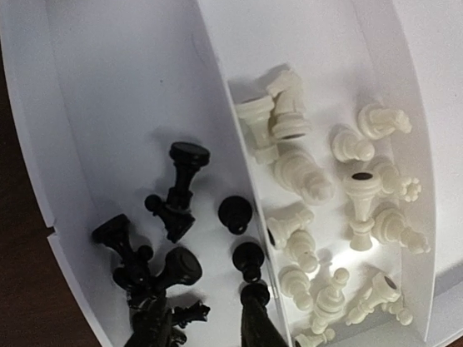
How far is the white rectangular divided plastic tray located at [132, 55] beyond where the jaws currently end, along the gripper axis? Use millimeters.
71 mm from the fingertips.
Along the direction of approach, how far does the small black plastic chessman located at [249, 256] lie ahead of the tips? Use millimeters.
About 36 mm.
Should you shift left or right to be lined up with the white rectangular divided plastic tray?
That's left.
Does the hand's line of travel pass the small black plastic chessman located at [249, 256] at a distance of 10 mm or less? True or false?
false
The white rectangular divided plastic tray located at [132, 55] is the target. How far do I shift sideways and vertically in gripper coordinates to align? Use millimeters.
Move the gripper 36 mm to the left and 83 mm up.
